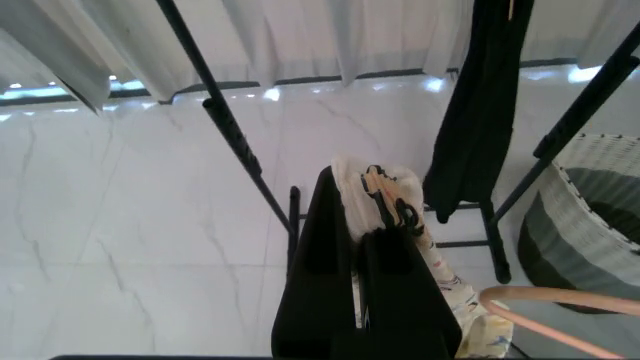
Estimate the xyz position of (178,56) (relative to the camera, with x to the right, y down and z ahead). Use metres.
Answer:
(-0.656, -0.585, 1.512)

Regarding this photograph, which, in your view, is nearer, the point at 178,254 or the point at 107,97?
the point at 178,254

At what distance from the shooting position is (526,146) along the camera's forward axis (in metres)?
1.28

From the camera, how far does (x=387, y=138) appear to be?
1.38m

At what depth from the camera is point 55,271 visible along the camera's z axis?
1271mm

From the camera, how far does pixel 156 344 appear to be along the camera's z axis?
42.63 inches

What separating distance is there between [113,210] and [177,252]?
392mm

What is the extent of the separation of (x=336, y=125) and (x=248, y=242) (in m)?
0.64

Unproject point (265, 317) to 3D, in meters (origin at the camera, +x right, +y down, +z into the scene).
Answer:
(-0.177, 0.458, 1.085)

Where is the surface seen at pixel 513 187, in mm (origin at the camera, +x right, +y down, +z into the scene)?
(725, 24, 1199)

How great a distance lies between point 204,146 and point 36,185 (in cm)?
81.7

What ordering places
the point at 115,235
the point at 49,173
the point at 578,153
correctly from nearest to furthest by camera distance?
the point at 578,153, the point at 115,235, the point at 49,173

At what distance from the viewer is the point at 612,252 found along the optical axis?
67.2 centimetres

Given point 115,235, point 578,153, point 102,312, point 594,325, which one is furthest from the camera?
point 115,235

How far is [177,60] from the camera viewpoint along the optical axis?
153.3 cm

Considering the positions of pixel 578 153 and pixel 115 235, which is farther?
pixel 115 235

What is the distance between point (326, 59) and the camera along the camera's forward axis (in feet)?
4.92

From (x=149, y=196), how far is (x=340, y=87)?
1.00 metres

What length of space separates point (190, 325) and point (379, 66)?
1.32m

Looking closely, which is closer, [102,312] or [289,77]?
[102,312]

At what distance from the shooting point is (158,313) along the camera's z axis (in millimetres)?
1136

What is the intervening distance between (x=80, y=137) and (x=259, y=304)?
1293 millimetres

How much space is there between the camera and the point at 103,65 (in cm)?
156.9
